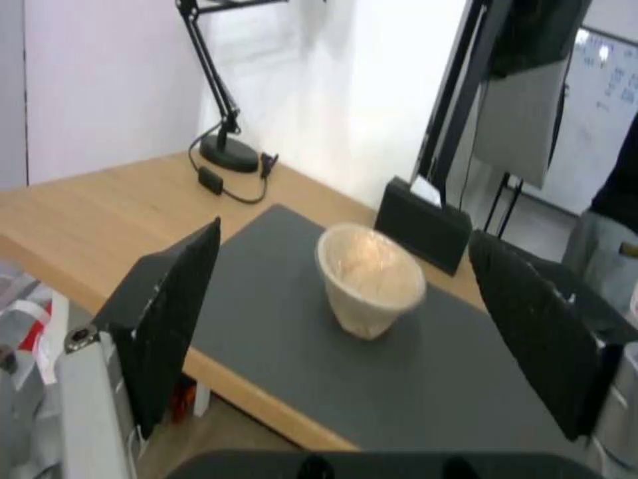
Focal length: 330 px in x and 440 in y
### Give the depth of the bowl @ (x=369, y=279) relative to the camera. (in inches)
Maybe 20.0 inches.

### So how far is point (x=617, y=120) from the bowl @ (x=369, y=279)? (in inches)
Straight line: 105.5 inches.

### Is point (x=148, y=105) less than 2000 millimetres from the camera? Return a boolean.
True

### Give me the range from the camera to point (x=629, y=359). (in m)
It's 0.070 metres away.

